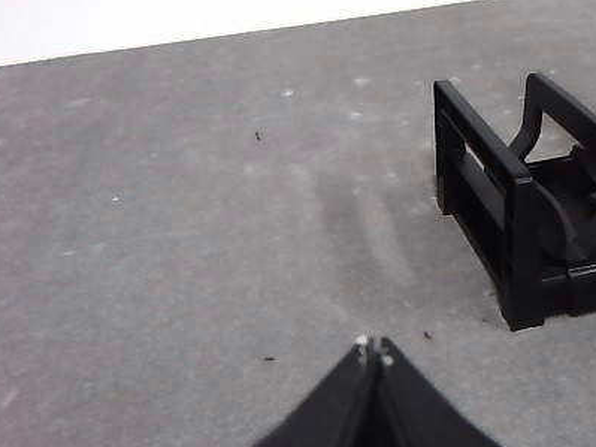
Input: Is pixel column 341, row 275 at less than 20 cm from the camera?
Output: nope
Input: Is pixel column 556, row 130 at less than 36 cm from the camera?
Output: nope
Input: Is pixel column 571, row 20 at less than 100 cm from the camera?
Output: yep
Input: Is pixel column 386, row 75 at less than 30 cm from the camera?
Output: nope
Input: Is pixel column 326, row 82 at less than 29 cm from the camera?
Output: nope
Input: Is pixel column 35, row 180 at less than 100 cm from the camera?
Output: yep
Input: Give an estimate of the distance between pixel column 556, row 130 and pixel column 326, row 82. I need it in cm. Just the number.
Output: 22.0
